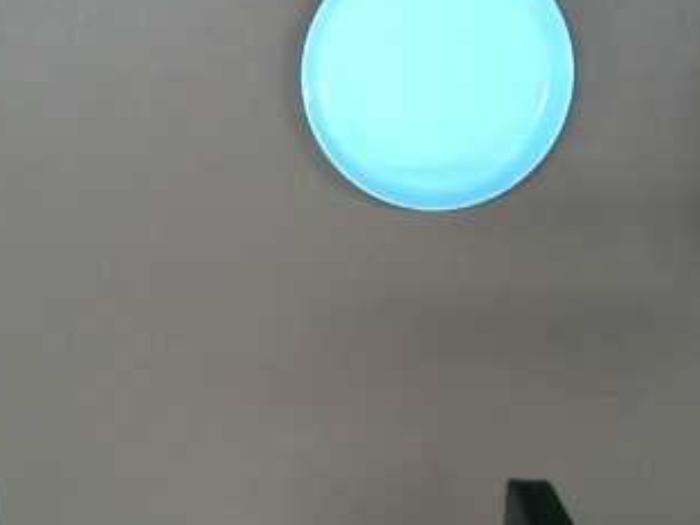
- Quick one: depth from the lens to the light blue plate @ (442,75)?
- 23.9 in
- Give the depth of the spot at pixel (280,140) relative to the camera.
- 24.5 in
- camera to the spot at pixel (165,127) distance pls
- 24.3 in
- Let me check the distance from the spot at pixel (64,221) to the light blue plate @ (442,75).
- 11.6 in
